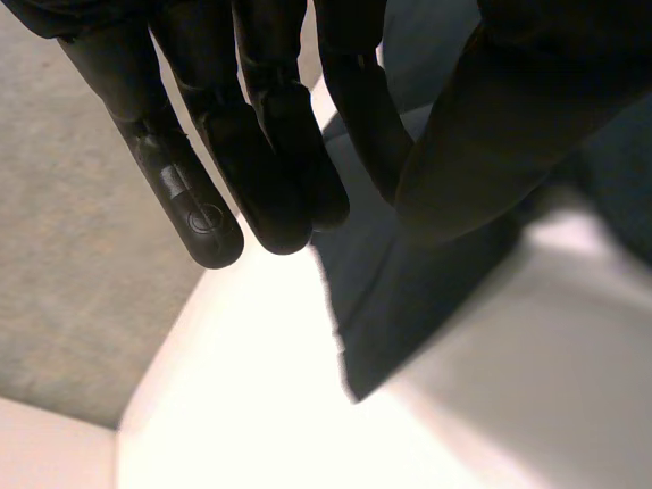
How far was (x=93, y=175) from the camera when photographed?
0.63 m

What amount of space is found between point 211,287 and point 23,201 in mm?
273

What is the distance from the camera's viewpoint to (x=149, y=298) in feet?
2.26

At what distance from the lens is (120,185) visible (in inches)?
25.46

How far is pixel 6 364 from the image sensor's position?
24.60 inches

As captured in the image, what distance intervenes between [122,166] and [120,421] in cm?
39.0

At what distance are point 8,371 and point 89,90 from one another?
1.344 feet

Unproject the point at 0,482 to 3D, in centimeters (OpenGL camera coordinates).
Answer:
(-36.0, -26.4, -48.7)

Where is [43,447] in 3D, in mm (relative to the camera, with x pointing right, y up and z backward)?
(-366, -263, -571)

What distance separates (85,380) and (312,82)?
58.4 cm

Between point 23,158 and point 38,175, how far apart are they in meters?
0.03

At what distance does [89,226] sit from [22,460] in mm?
307

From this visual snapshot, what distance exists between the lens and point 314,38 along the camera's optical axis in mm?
721

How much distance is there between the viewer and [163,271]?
68.9cm

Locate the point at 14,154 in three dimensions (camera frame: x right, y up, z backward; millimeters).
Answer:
(-409, 118, -590)

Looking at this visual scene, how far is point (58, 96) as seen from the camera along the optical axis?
0.60 m

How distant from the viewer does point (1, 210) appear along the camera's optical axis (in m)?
0.59

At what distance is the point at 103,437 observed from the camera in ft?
2.14
